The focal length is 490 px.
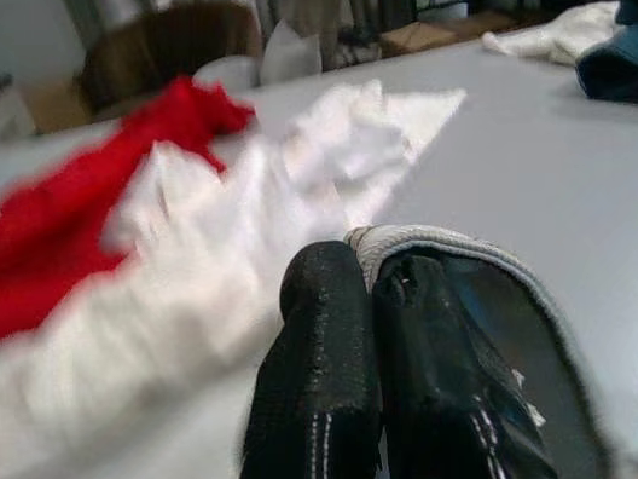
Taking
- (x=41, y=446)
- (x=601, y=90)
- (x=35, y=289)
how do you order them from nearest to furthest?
(x=41, y=446)
(x=35, y=289)
(x=601, y=90)

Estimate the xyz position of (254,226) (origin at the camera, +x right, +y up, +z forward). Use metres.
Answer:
(-0.040, 0.008, 0.312)

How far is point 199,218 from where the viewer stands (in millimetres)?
324

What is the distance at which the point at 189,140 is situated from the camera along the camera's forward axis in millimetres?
542

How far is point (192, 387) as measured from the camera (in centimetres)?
26.2

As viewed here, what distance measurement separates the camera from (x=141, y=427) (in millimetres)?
258

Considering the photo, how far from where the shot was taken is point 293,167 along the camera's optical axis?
399mm

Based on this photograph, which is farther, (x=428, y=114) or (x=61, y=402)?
(x=428, y=114)

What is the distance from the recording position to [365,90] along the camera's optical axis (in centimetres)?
63.9

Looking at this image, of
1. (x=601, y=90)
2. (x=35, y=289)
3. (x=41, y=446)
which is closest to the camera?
(x=41, y=446)

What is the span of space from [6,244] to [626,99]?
564 millimetres

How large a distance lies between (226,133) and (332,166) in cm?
25.6

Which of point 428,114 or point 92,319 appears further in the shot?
point 428,114

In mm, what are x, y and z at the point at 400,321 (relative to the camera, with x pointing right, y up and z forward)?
(12, -11, 70)

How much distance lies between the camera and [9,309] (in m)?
0.29

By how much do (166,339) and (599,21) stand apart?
2.468ft

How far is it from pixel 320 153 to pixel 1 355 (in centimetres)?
26.9

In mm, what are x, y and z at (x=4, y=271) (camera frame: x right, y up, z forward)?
(-197, -20, 315)

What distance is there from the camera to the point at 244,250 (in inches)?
11.71

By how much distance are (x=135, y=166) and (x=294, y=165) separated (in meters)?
0.12

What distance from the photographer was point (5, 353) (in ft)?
0.87

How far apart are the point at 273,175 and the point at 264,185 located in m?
0.02

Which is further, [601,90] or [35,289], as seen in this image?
[601,90]
